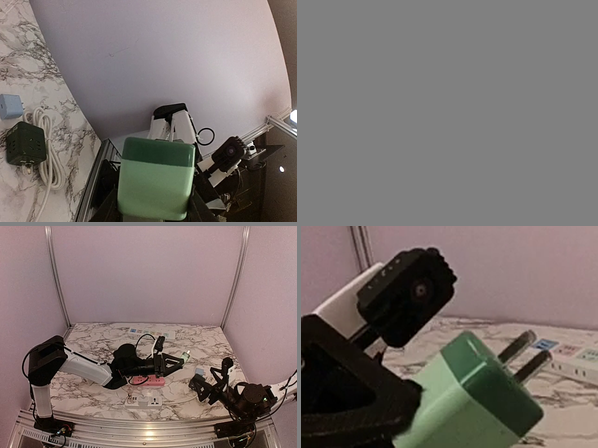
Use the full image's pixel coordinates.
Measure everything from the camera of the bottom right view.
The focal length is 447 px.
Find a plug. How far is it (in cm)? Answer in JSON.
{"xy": [466, 407], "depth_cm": 14.5}
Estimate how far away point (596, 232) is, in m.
0.701
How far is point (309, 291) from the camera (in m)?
0.895
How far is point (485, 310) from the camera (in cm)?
90.2
